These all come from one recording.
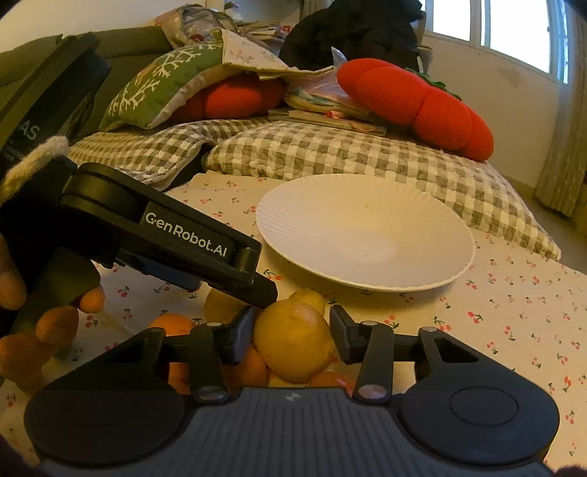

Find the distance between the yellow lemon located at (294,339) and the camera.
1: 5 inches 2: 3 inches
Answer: 1
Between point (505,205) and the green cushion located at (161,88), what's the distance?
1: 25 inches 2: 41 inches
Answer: 1
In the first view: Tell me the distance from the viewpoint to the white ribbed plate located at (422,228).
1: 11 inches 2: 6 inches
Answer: 1
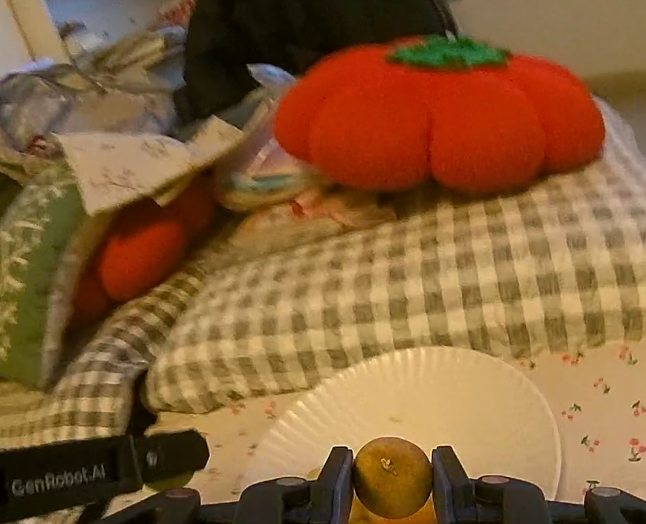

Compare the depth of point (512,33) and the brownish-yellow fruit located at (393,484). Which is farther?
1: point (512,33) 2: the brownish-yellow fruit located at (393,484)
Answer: 1
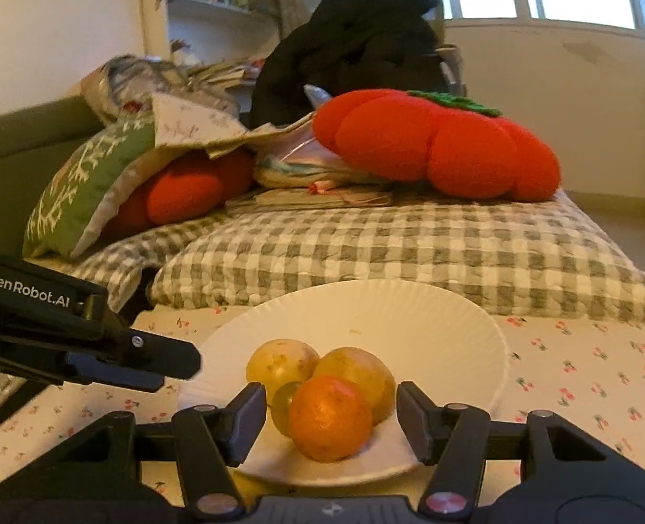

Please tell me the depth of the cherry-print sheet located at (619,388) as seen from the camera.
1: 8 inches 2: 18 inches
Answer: 1
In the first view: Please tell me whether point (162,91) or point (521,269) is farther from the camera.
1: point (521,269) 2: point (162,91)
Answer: 2
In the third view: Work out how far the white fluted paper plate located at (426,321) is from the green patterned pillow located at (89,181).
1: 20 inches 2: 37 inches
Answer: 1
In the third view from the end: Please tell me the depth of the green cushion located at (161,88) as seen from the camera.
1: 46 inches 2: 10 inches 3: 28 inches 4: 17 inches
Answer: 4
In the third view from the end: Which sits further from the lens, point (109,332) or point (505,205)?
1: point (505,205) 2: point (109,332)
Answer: 1
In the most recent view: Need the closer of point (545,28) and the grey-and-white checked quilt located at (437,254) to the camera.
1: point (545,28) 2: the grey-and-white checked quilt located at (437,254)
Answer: 2
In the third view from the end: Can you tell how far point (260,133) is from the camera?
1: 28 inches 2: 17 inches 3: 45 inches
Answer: 2
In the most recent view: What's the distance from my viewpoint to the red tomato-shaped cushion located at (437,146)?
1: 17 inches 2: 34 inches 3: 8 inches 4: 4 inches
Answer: 1
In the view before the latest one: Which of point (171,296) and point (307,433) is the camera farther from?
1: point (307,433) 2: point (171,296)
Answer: 2
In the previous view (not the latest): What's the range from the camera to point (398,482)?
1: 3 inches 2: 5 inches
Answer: 2
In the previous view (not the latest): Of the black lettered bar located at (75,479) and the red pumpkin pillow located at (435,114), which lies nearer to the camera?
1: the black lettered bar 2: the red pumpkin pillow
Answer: 1
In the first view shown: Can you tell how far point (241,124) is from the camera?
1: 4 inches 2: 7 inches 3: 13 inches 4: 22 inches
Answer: 4
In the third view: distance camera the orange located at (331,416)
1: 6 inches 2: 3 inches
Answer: 1
